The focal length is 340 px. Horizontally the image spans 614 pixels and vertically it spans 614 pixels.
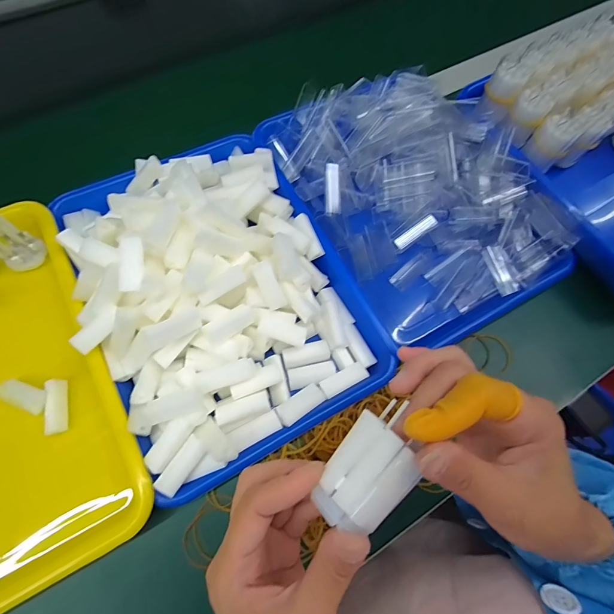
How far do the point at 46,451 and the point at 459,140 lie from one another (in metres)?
0.623

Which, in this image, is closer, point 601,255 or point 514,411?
point 514,411

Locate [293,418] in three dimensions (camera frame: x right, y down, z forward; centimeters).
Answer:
(-1.2, 9.8, 30.2)

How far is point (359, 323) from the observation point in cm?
35.1

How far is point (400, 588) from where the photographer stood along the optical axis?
10.92 inches

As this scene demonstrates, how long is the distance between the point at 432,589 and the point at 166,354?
27.9 centimetres

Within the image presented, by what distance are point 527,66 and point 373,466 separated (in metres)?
0.475

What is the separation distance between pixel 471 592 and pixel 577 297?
1.117 ft

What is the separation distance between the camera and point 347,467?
0.179 m

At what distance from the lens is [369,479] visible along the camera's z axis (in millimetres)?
173

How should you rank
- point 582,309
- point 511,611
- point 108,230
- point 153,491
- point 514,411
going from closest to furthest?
1. point 514,411
2. point 511,611
3. point 153,491
4. point 108,230
5. point 582,309

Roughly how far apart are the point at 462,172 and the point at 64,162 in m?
1.554

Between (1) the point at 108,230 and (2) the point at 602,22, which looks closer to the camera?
(1) the point at 108,230

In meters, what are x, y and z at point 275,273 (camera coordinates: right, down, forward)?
(-0.029, -0.031, 0.318)

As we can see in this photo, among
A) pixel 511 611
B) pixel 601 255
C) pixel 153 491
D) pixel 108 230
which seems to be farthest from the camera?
pixel 601 255

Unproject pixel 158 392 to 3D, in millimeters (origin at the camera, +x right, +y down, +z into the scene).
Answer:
(-126, 73, 292)

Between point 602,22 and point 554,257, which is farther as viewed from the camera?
point 602,22

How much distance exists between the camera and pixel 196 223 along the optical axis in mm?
301

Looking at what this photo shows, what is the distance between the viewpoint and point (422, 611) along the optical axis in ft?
0.789

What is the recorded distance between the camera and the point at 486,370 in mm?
366

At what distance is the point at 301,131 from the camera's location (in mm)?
412

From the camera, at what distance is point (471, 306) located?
0.370 m

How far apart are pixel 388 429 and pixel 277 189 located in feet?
0.970
